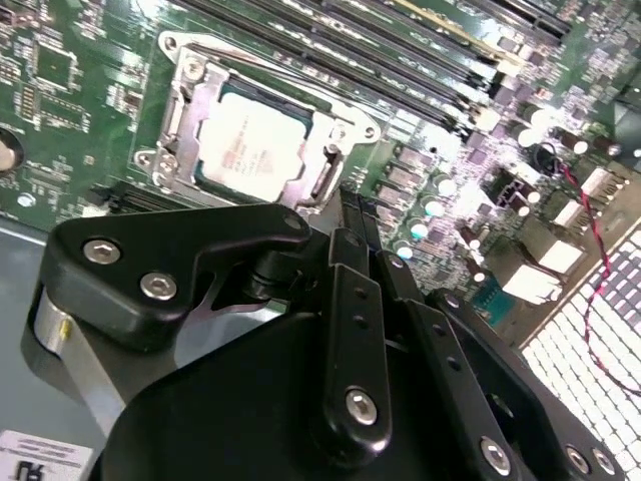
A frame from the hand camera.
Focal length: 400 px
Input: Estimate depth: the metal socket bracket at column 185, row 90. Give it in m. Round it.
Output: 0.17 m
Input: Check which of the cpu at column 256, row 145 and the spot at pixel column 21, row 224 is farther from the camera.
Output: The spot at pixel column 21, row 224
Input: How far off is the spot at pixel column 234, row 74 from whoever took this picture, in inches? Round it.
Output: 7 in
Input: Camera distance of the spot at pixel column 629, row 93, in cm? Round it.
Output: 17 cm
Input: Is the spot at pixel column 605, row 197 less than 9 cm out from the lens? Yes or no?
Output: No
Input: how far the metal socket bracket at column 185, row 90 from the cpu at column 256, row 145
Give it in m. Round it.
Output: 0.04 m
